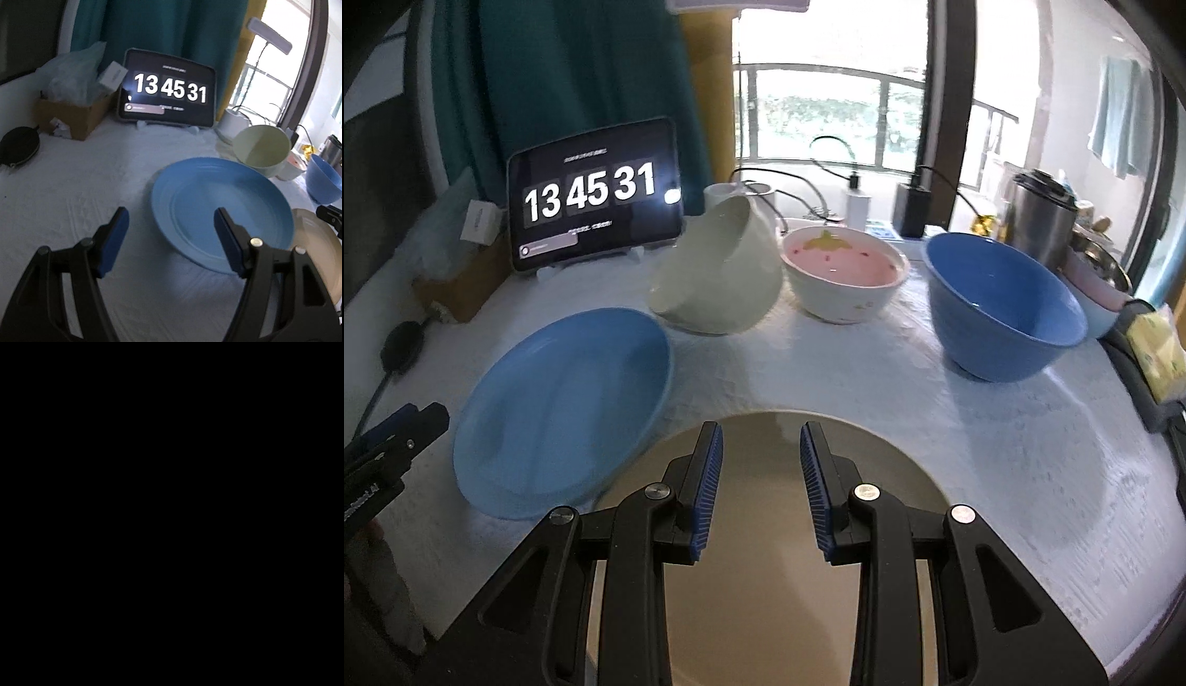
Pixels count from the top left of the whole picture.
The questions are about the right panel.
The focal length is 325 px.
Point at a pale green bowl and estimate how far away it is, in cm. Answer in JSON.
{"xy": [718, 280], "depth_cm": 20.2}
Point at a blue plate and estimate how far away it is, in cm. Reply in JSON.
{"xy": [566, 401], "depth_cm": 21.3}
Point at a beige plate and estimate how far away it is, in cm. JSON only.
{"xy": [760, 528], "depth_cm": 16.0}
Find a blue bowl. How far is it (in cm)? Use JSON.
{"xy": [1002, 307], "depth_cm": 26.6}
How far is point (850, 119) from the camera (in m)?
1.50
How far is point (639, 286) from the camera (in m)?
0.33
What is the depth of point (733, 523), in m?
0.16
